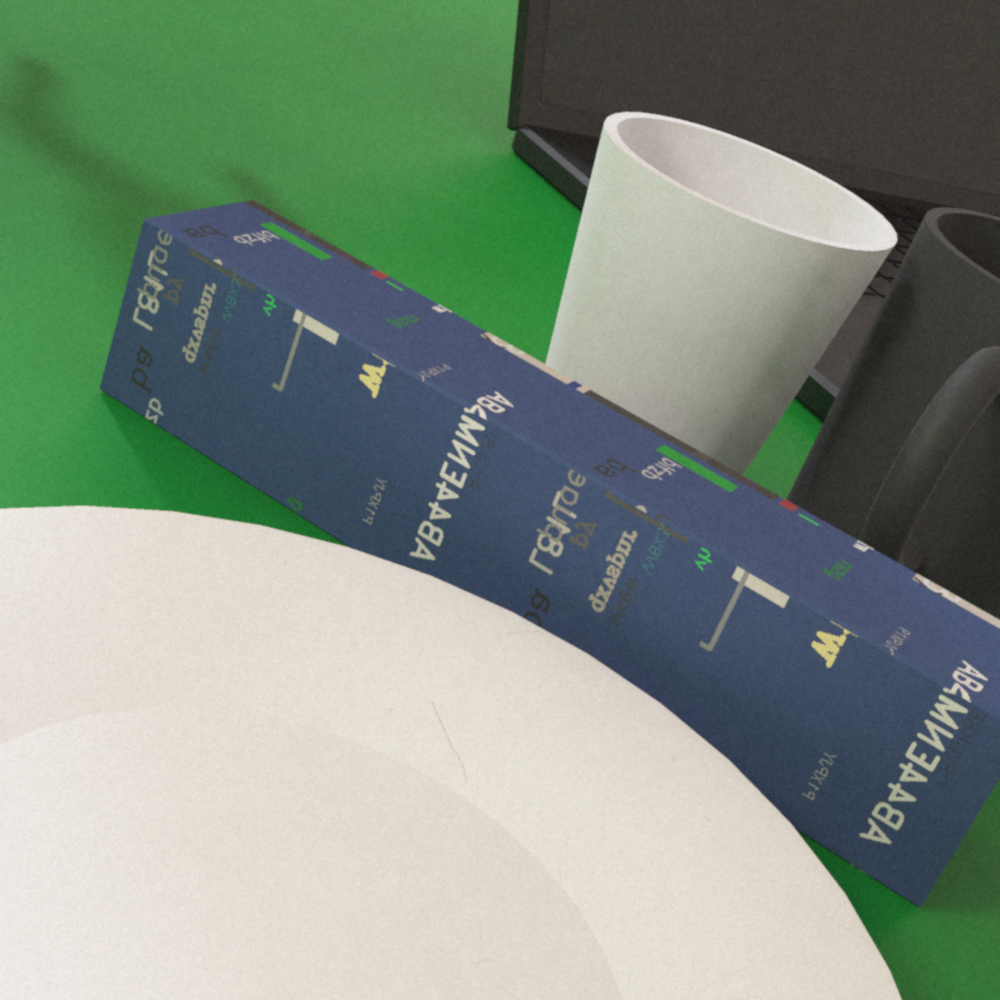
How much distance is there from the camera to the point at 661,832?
0.279 meters

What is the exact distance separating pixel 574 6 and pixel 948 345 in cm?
32.9

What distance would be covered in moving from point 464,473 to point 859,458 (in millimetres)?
115

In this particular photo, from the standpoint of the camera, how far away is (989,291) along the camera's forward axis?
36.6 centimetres

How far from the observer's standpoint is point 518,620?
313 millimetres

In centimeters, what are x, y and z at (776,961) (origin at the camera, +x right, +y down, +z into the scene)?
(4.3, 7.2, 25.8)

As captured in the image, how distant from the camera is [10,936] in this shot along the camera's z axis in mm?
222

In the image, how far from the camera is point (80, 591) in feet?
0.919

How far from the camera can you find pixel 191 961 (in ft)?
0.750

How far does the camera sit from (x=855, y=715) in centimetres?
30.1

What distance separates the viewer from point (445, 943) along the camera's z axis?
24.9cm

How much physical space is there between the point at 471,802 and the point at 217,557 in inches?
2.53

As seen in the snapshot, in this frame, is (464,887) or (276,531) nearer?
(464,887)

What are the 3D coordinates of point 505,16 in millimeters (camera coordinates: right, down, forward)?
(3, -254, 873)

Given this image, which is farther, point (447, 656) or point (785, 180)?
point (785, 180)

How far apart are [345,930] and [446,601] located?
0.267 feet

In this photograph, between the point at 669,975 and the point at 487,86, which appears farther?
the point at 487,86
